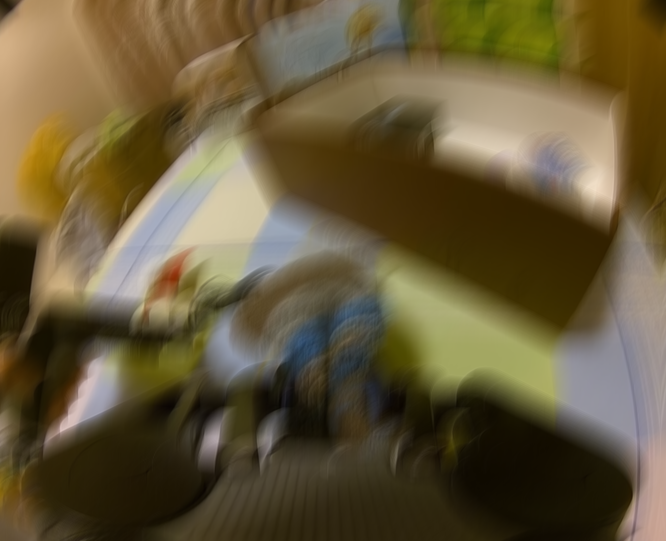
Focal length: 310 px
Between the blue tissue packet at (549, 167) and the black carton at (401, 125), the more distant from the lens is the black carton.
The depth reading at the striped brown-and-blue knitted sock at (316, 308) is 132 mm.
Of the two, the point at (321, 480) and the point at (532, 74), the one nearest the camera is the point at (321, 480).
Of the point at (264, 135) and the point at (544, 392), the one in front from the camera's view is the point at (544, 392).
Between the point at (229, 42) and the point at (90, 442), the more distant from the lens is the point at (229, 42).
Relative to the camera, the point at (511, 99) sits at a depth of 274 mm.
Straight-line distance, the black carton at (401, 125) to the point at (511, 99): 145 mm.
